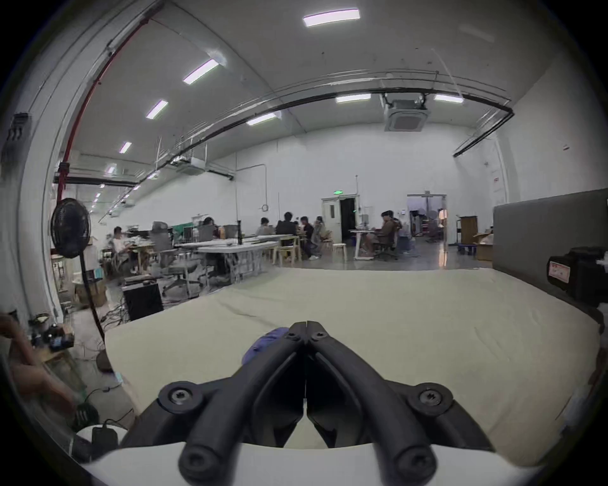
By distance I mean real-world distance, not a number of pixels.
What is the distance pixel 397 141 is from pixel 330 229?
15.354 ft

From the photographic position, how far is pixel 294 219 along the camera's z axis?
7671mm

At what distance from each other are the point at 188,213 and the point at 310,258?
8485mm

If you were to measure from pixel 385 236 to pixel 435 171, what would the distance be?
4.499 m

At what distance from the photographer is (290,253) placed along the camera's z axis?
4.696 meters

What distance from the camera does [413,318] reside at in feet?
1.852

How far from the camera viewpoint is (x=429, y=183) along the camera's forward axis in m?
5.741

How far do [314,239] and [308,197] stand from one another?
305.1 cm

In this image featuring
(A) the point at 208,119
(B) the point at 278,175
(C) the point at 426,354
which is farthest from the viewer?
(B) the point at 278,175

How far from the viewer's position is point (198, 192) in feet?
29.696

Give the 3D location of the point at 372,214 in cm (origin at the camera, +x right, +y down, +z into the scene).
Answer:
(264.3, -113.9, 666.2)

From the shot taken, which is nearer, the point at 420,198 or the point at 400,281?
the point at 400,281

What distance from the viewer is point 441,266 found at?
3.123 metres

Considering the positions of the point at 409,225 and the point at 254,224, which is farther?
the point at 254,224

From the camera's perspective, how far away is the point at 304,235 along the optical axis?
4878mm

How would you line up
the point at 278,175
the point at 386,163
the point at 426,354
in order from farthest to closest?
the point at 278,175
the point at 386,163
the point at 426,354

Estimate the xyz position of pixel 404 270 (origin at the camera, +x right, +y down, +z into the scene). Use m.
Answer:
(1.979, 0.526, 3.210)

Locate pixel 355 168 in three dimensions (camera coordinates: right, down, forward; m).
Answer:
(2.045, -3.043, 6.694)

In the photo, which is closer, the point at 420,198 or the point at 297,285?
the point at 297,285

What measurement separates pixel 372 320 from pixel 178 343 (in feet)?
2.268

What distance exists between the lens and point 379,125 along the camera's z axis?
20.008ft

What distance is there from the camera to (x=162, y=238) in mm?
2217

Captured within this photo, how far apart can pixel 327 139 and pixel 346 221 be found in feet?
12.143
